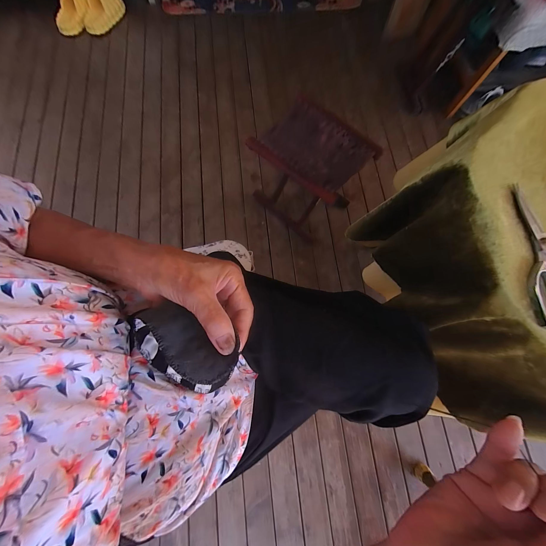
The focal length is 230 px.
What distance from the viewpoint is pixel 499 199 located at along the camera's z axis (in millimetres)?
302

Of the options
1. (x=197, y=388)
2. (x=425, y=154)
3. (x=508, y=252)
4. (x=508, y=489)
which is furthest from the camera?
(x=425, y=154)

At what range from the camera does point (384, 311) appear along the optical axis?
36.1 cm

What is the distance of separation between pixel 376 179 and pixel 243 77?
2.397 ft

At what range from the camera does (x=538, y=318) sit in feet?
0.87

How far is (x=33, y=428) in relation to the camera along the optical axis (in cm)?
15.3

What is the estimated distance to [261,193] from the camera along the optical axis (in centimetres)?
90.0

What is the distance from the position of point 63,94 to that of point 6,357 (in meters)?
1.31

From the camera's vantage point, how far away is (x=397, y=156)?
1004 mm

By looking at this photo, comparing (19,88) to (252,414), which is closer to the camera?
(252,414)

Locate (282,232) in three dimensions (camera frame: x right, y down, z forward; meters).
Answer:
(0.038, -0.152, 0.874)

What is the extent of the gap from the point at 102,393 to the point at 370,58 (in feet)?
4.76

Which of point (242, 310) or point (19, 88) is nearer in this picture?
point (242, 310)

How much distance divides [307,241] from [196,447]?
0.73 m

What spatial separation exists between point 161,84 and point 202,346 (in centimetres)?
123.5

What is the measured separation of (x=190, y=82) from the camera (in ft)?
3.11

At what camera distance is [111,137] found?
909mm

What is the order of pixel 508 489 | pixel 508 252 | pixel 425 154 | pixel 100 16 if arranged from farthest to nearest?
pixel 100 16
pixel 425 154
pixel 508 252
pixel 508 489

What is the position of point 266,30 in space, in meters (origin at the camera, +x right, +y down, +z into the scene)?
(-0.027, -1.020, 0.969)

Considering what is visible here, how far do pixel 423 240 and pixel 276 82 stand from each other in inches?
39.98

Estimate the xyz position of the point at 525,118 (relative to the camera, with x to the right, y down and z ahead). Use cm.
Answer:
(37.1, -22.7, 33.8)

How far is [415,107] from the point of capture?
1035mm

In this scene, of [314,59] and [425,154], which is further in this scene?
[314,59]
